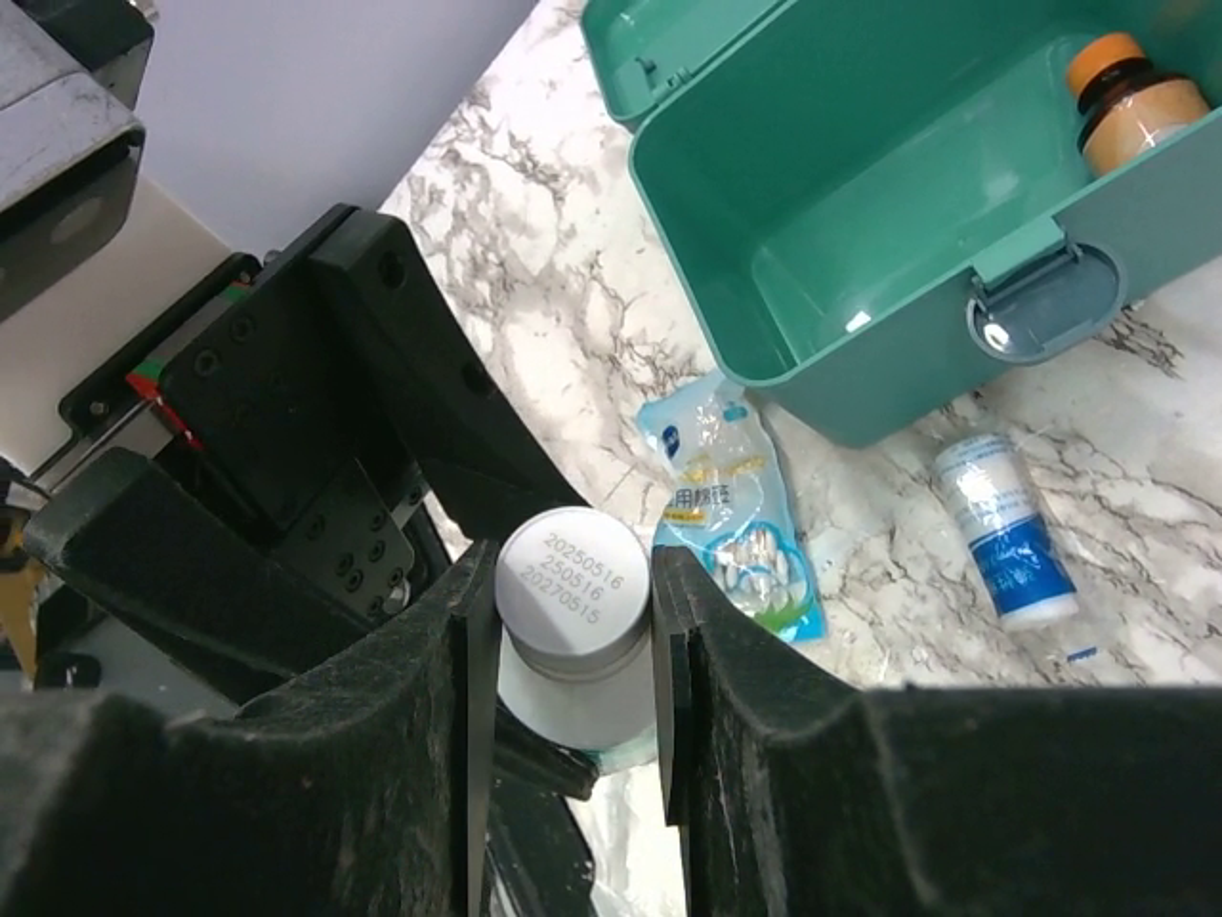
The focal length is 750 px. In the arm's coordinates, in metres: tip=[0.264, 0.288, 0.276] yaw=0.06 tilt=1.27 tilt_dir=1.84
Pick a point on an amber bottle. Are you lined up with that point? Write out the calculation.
Amber bottle: pixel (1129, 96)
Where the gripper would land if lowered vertically: (580, 554)
Error right in the picture ≈ 0.132 m
Error up in the picture ≈ 0.207 m
Picture right, in the arm's axes = (cos(yaw), sin(yaw)) = (cos(0.06), sin(0.06)) = (0.998, 0.060)
Picture up, in the arm's axes = (-sin(yaw), cos(yaw)) = (-0.060, 0.998)
Move = error right * picture right + error up * picture up = 0.132 * (0.998, 0.060) + 0.207 * (-0.060, 0.998) = (0.119, 0.215) m
New position = tip + move = (0.264, 0.288) + (0.119, 0.215) = (0.383, 0.503) m
Distance to move = sqrt(0.119^2 + 0.215^2) = 0.246 m
Lined up (within 0.02 m)? 0.246 >= 0.02, so no
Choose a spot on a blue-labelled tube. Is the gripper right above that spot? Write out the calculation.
Blue-labelled tube: pixel (1003, 524)
Where the gripper would land if lowered vertically: (580, 554)
Error right in the picture ≈ 0.054 m
Error up in the picture ≈ 0.042 m
Picture right, in the arm's axes = (cos(yaw), sin(yaw)) = (cos(0.06), sin(0.06)) = (0.998, 0.060)
Picture up, in the arm's axes = (-sin(yaw), cos(yaw)) = (-0.060, 0.998)
Move = error right * picture right + error up * picture up = 0.054 * (0.998, 0.060) + 0.042 * (-0.060, 0.998) = (0.051, 0.045) m
New position = tip + move = (0.264, 0.288) + (0.051, 0.045) = (0.315, 0.333) m
Distance to move = sqrt(0.051^2 + 0.045^2) = 0.068 m
Lined up (within 0.02 m)? 0.068 >= 0.02, so no
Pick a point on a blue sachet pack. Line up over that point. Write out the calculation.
Blue sachet pack: pixel (736, 505)
Where the gripper would land if lowered vertically: (580, 554)
Error right in the picture ≈ -0.071 m (as if seen from straight overhead; perspective puts the point's pixel right of the landing spot)
Error up in the picture ≈ 0.072 m
Picture right, in the arm's axes = (cos(yaw), sin(yaw)) = (cos(0.06), sin(0.06)) = (0.998, 0.060)
Picture up, in the arm's axes = (-sin(yaw), cos(yaw)) = (-0.060, 0.998)
Move = error right * picture right + error up * picture up = -0.071 * (0.998, 0.060) + 0.072 * (-0.060, 0.998) = (-0.075, 0.068) m
New position = tip + move = (0.264, 0.288) + (-0.075, 0.068) = (0.189, 0.356) m
Distance to move = sqrt((-0.075)^2 + 0.068^2) = 0.101 m
Lined up to begin with (within 0.02 m)? 0.101 >= 0.02, so no
